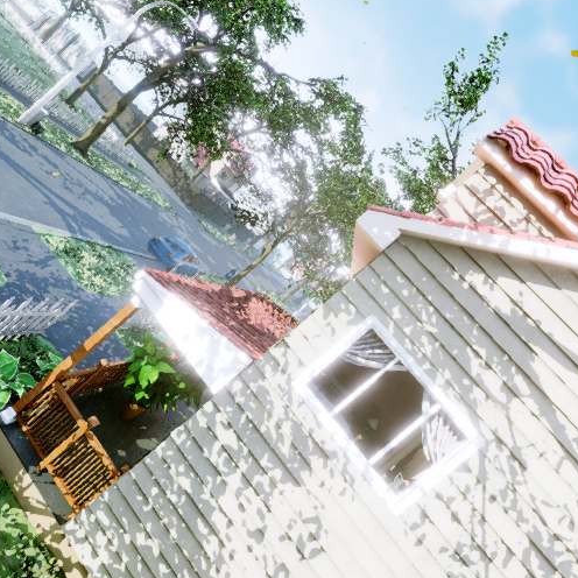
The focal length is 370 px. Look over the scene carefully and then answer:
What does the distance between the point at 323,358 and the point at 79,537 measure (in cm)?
411

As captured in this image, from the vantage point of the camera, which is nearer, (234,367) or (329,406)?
(234,367)

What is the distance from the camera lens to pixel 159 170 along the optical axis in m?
41.0

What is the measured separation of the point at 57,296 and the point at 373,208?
8740mm

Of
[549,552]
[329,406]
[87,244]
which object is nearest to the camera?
[549,552]

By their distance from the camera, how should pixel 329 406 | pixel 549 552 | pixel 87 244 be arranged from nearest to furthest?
pixel 549 552
pixel 329 406
pixel 87 244

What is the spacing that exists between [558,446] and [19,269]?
11105 millimetres

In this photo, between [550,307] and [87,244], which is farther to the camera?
[87,244]

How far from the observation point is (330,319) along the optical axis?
16.1 ft

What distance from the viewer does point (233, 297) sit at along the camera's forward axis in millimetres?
8284

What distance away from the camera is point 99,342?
18.3 ft

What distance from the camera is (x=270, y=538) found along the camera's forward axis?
4.84 m

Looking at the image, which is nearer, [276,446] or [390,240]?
[390,240]

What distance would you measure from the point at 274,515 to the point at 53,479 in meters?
3.38

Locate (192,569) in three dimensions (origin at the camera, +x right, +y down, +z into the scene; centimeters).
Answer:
(-124, 359, 498)

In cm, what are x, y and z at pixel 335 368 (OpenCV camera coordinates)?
(101, 174, 828)

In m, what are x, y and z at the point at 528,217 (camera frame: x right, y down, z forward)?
(3.26, -0.98, 5.02)

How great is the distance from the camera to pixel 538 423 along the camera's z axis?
4467mm

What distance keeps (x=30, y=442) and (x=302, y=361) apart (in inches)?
166

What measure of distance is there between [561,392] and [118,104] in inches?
910

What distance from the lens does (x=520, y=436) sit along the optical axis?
449 cm

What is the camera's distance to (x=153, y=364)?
279 inches

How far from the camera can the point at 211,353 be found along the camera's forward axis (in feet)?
16.8
